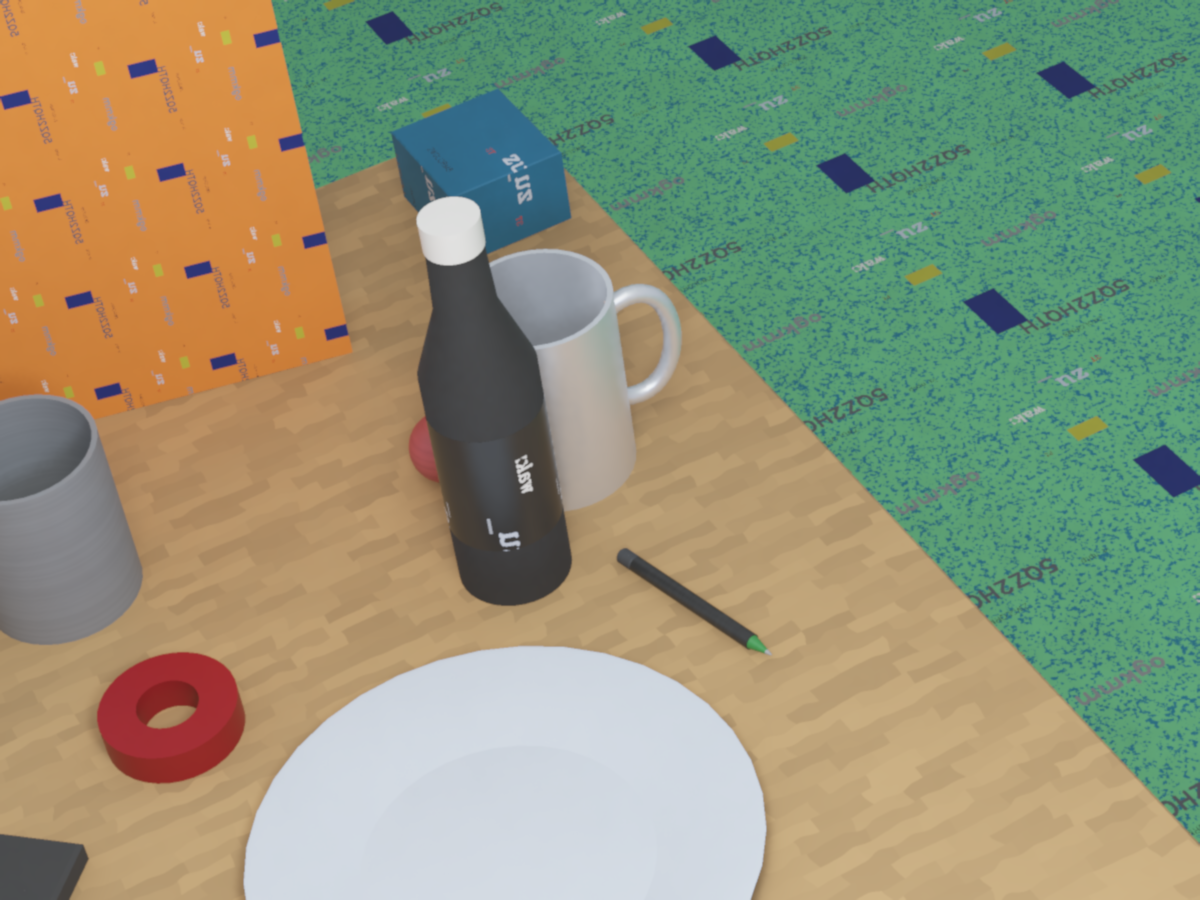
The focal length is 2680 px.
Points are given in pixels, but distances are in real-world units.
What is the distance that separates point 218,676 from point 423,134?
41.8cm

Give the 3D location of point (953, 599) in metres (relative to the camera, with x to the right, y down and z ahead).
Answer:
(0.179, 0.076, 1.355)

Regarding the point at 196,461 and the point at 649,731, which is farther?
the point at 196,461

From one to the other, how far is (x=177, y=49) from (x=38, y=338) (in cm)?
19.7

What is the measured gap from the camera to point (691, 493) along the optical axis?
4.708ft

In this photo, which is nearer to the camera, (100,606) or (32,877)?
(32,877)

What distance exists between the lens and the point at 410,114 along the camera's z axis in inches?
117.76

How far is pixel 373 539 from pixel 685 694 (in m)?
0.22

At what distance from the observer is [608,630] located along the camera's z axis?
1367 mm

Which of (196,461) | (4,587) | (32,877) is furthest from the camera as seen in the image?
(196,461)

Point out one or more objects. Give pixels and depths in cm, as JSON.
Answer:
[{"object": "box", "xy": [485, 167], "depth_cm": 158.9}]

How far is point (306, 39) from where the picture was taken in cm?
312.9

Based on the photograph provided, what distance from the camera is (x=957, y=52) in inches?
116.42

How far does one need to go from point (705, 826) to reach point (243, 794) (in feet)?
0.76

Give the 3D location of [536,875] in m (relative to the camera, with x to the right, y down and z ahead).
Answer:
(-0.030, 0.198, 1.250)

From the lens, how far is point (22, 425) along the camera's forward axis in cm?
140.9

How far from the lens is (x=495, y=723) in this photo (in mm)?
1318

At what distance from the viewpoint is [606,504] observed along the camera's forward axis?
4.712ft
